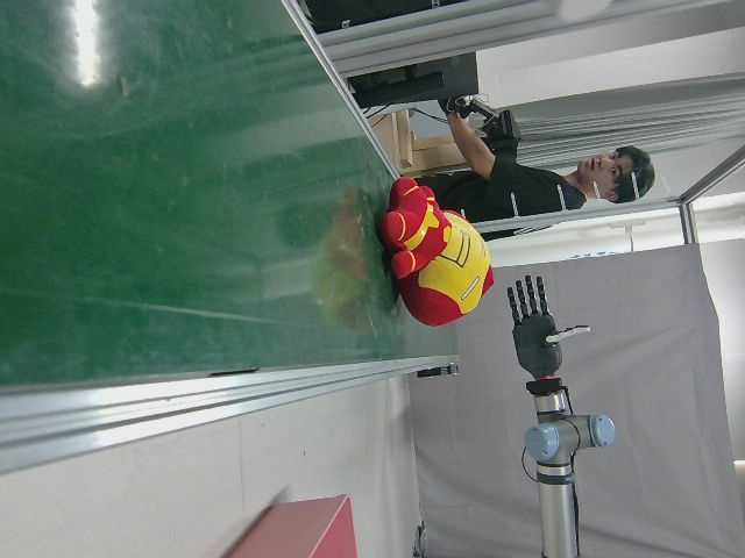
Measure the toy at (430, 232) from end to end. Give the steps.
Physical size: about 18.7 cm
Edges: (410, 178), (461, 317)
Apparent size = sqrt((461 - 410)^2 + (317 - 178)^2) = 148 px
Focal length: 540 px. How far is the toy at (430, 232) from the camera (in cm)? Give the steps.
Distance from the camera = focal length * physical size / apparent size = 540 * 18.7 / 148 = 68.2 cm
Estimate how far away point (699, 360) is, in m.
1.61
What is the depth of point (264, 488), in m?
0.70
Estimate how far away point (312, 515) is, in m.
0.66
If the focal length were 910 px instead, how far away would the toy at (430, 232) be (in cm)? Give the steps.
Distance from the camera = focal length * physical size / apparent size = 910 * 18.7 / 148 = 115.0 cm
